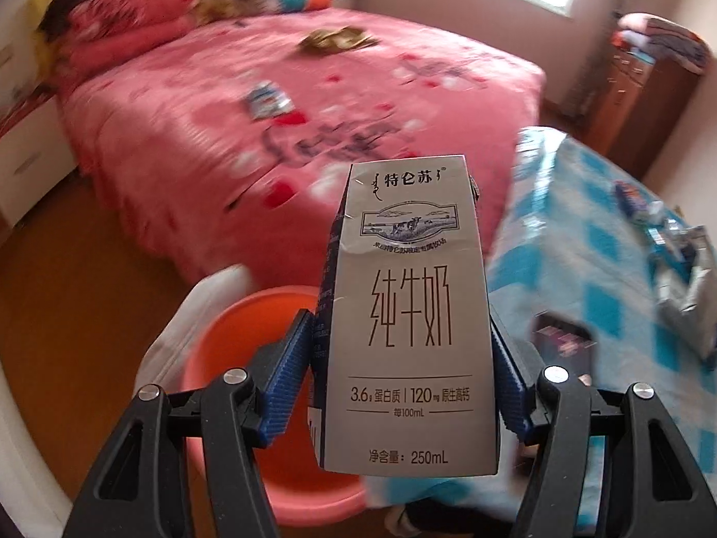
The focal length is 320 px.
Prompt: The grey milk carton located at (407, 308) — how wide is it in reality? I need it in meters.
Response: approx. 0.059 meters

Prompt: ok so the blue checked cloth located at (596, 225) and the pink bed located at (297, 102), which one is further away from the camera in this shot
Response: the pink bed

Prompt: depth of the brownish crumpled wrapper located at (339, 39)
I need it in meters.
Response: approx. 0.958 meters

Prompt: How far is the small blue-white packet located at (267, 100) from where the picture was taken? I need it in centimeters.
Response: approx. 61.2 centimeters

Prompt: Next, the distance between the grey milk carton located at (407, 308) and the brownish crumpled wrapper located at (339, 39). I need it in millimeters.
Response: approx. 1130 millimeters

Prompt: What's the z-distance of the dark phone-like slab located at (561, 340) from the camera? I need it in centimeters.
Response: approx. 22.0 centimeters

